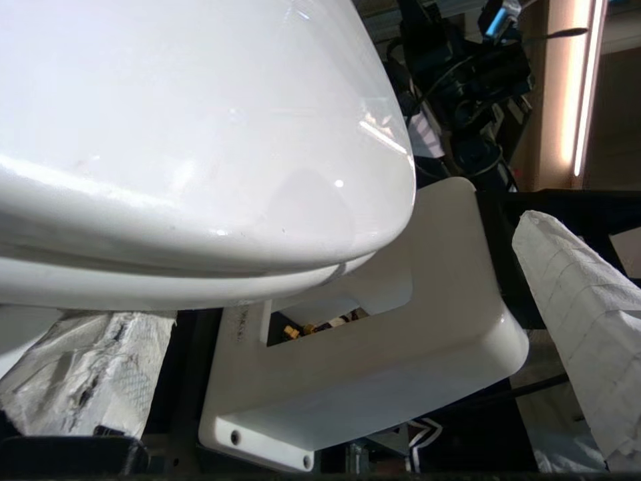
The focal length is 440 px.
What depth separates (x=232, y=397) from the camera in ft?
1.11

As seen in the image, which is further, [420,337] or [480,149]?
[480,149]

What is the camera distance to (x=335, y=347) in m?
0.31

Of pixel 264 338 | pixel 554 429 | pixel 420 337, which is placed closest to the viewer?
pixel 420 337

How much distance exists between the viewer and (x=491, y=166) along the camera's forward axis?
627mm

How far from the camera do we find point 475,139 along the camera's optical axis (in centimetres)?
60.9

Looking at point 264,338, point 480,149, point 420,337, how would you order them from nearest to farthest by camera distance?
point 420,337
point 264,338
point 480,149

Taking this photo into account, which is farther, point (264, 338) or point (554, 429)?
point (554, 429)

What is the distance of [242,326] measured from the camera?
1.243 ft

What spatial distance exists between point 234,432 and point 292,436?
0.177ft

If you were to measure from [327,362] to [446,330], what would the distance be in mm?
89

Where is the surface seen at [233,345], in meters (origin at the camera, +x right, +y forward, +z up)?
(-0.075, 0.371, -0.091)

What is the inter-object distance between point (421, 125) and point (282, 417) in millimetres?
421

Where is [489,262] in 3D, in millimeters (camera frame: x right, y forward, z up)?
(107, 276, -14)

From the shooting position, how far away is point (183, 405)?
1.184ft

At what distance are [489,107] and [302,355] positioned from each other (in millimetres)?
438

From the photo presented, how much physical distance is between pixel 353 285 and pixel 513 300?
0.513 feet

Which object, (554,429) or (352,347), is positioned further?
(554,429)

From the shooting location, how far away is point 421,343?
10.80 inches

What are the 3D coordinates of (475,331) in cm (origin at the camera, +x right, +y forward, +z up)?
(9.3, 25.9, -5.5)

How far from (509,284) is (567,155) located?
1.82 meters

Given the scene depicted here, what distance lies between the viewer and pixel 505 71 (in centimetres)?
55.0

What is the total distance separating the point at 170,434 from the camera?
351mm
